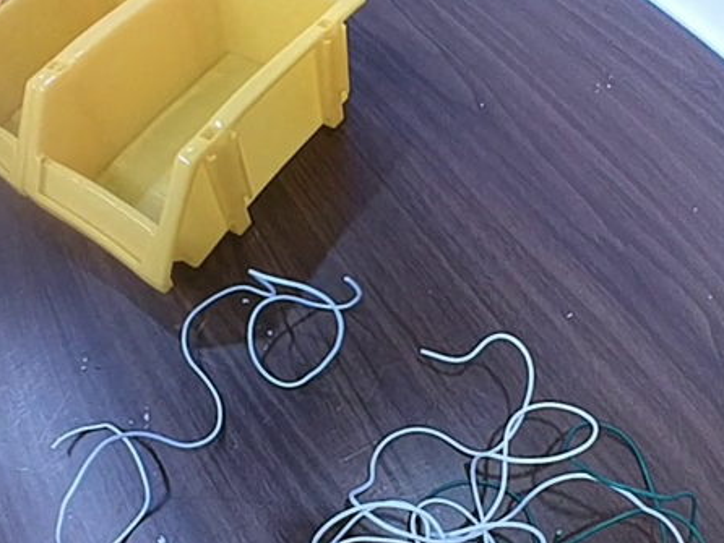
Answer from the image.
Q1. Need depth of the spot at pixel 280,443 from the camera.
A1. ~235 mm.

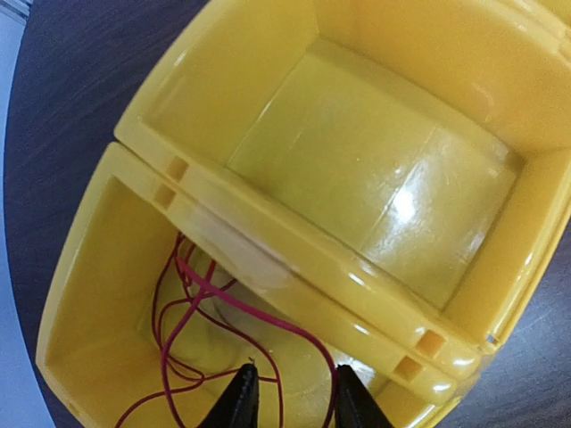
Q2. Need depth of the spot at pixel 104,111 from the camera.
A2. ~190 mm.

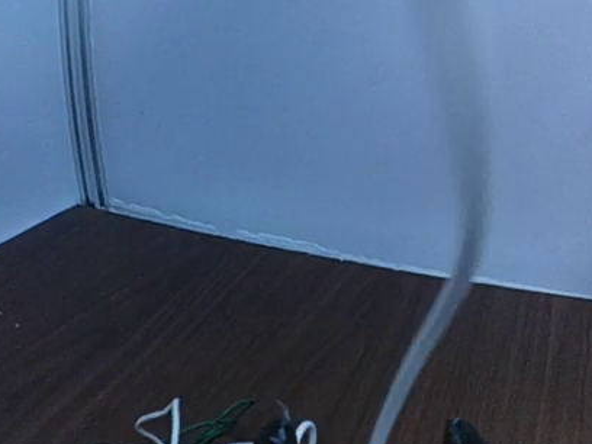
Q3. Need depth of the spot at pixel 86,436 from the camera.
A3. ~266 mm.

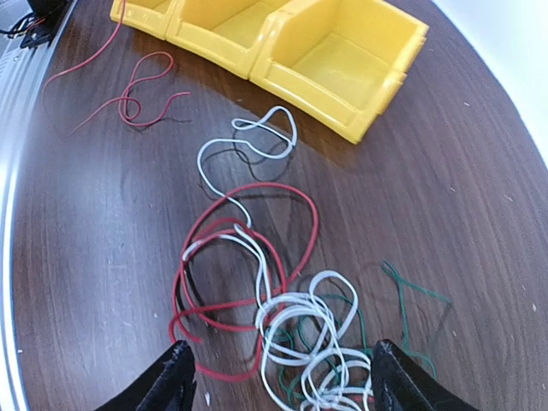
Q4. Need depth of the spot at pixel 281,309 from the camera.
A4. ~215 mm.

